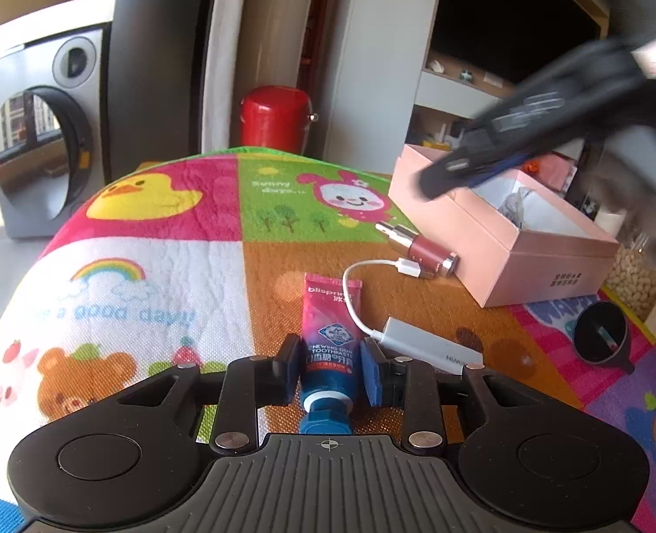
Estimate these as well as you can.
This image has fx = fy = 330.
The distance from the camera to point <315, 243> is 0.27 m.
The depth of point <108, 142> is 1.02 m.
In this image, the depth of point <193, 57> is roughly 0.92 m.
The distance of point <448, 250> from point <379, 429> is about 0.18 m.
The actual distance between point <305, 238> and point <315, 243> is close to 0.01 m.
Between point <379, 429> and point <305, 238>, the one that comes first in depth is point <379, 429>.
